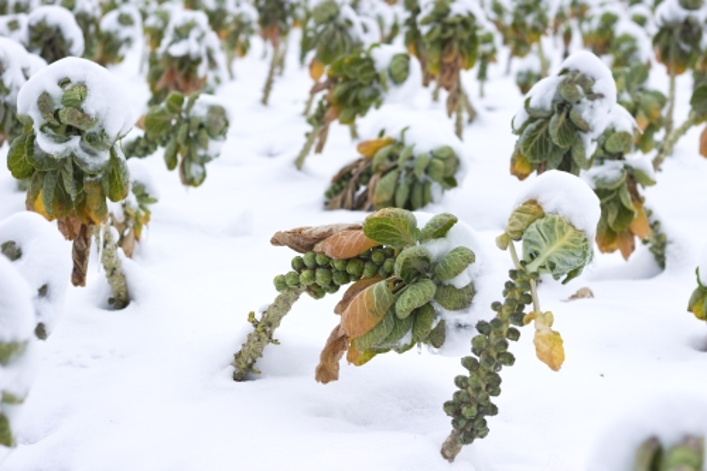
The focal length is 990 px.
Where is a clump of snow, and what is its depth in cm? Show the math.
Location: (94, 105)
Edge pixels: (23, 86), (133, 122)
Apparent span = sqrt((133 - 23)^2 + (122 - 86)^2) = 116 px
Physical span: about 24.0 cm
Depth = focal length * physical span / apparent span = 990 * 24.0 / 116 = 204.8 cm
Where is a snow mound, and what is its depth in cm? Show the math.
Location: (564, 198)
Edge pixels: (530, 181), (598, 217)
Apparent span = sqrt((598 - 530)^2 + (217 - 181)^2) = 77 px
Physical span: about 13.7 cm
Depth = focal length * physical span / apparent span = 990 * 13.7 / 77 = 176.1 cm
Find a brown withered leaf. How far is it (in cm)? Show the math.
Location: (308, 235)
Edge pixels: (272, 243), (359, 225)
Apparent span = sqrt((359 - 272)^2 + (243 - 225)^2) = 89 px
Physical span: about 17.7 cm
Depth = focal length * physical span / apparent span = 990 * 17.7 / 89 = 196.9 cm
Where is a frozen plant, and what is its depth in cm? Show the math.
Location: (543, 251)
Edge pixels: (453, 460), (574, 177)
Apparent span = sqrt((574 - 453)^2 + (460 - 177)^2) = 308 px
Physical span: about 55.0 cm
Depth = focal length * physical span / apparent span = 990 * 55.0 / 308 = 176.8 cm
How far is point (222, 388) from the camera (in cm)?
211.4
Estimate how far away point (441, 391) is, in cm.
216.2
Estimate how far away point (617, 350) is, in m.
2.467
